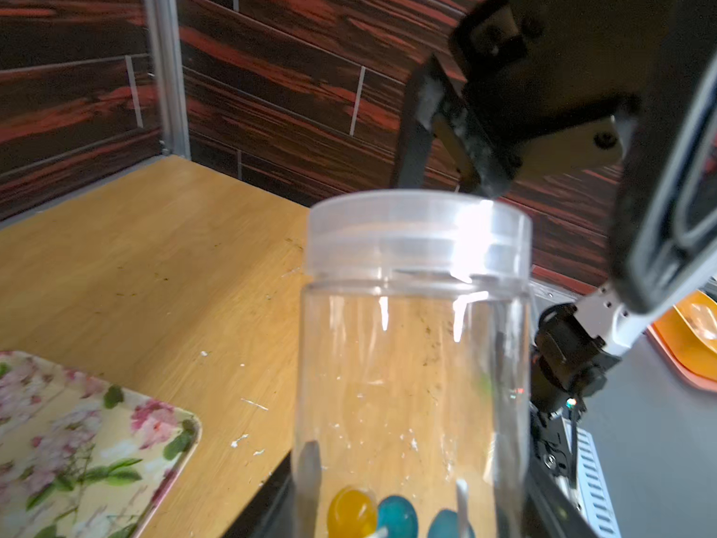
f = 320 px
Which is closer to the camera if you compare the spot at (51, 134) and the spot at (204, 26)? the spot at (51, 134)
i need the depth for the spot at (50, 489)
No need to be exact. 284 mm
Report the depth value at the spot at (225, 168). No need to be exact. 731 mm
Note to self: check how much farther the spot at (49, 525) is from the camera than the spot at (320, 468). No need to be exact. 202 mm
Based on this photo, what's the distance between the spot at (204, 26) and the spot at (225, 168)? No need to be exact. 232 mm
